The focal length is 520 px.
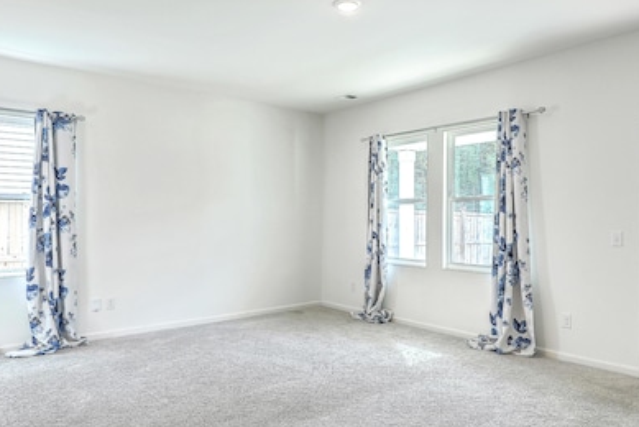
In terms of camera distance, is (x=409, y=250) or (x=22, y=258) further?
(x=409, y=250)

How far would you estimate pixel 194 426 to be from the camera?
3054mm

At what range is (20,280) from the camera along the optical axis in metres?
4.87

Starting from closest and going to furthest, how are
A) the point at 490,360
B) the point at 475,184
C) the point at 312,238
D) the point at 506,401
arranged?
the point at 506,401 < the point at 490,360 < the point at 475,184 < the point at 312,238

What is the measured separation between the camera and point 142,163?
5503 millimetres

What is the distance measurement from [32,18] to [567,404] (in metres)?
4.55

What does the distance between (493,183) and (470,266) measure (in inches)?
34.7

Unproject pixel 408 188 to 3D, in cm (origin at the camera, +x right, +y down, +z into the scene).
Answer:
(105, -30, 600)

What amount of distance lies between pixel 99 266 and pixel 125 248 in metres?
0.30

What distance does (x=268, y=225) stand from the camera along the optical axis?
21.3ft

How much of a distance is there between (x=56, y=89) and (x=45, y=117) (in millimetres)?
349

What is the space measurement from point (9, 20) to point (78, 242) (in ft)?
6.90

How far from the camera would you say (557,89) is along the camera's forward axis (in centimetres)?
435

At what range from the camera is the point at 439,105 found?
5428 millimetres

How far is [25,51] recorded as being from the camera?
4.58 m

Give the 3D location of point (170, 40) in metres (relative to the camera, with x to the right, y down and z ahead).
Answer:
(-1.19, -1.38, 4.20)

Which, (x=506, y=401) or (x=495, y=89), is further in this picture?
(x=495, y=89)

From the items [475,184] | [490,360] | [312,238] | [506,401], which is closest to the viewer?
[506,401]

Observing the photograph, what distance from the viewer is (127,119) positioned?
17.8 ft

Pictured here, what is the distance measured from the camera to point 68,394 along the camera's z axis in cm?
362

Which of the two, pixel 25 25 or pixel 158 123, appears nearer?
pixel 25 25

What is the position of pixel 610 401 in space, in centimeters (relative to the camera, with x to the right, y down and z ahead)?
(193, 125, 331)

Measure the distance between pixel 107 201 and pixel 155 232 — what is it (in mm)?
580
